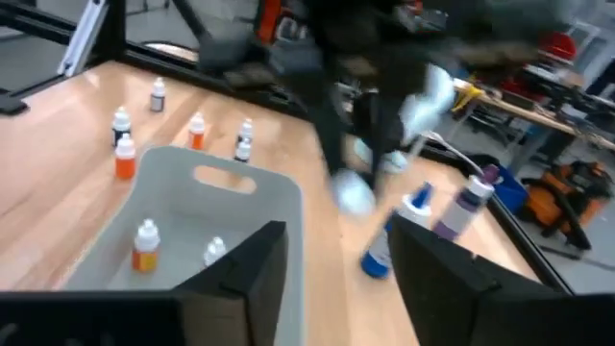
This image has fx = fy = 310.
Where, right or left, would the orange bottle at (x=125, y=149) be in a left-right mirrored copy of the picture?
right
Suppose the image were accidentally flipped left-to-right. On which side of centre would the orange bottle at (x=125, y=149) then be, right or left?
right
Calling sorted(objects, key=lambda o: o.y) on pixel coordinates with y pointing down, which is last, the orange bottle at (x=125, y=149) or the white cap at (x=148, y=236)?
the white cap
